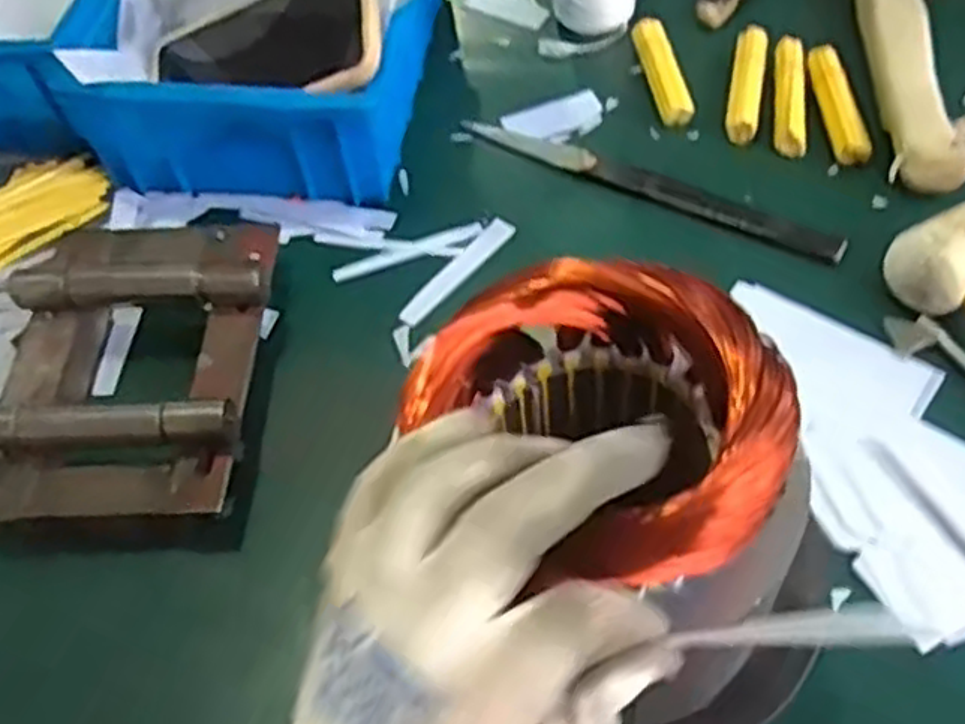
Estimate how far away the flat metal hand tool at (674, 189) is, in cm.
60.4
